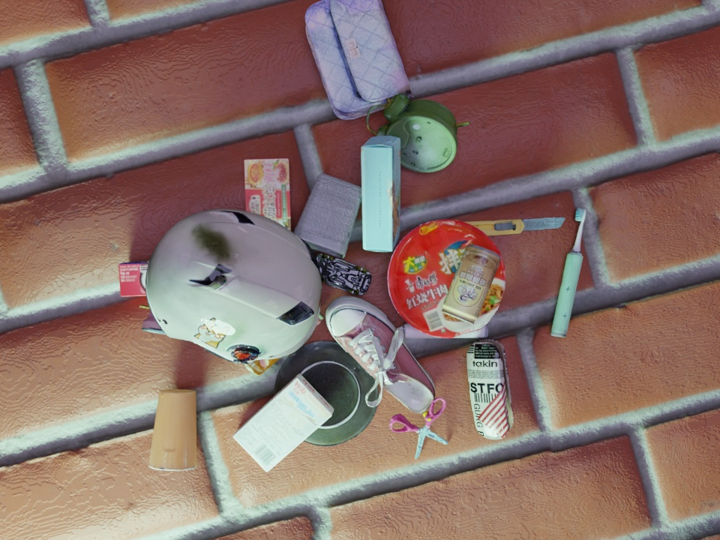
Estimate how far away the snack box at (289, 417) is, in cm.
113.4
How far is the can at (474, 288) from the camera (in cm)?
107.9
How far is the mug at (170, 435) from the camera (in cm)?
112.5
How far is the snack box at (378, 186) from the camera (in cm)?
109.9
